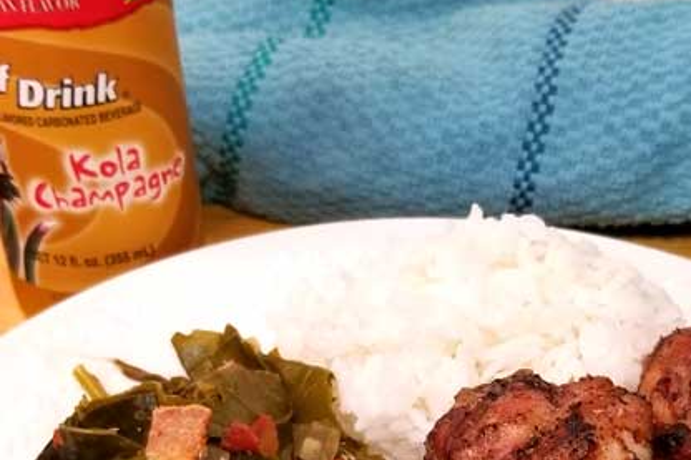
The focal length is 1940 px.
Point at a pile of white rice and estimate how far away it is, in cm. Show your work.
Location: (464, 318)
Endpoints: (274, 341), (666, 298)
Size in pixels = √((666 − 274)² + (341 − 298)²) = 394 px
True size ≈ 9.9 cm
Depth = focal length × true size ÷ size in pixels = 1940 × 9.9 ÷ 394 = 48.7 cm
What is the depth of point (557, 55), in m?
0.550
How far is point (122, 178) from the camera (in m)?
0.499
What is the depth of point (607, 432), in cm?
42.0
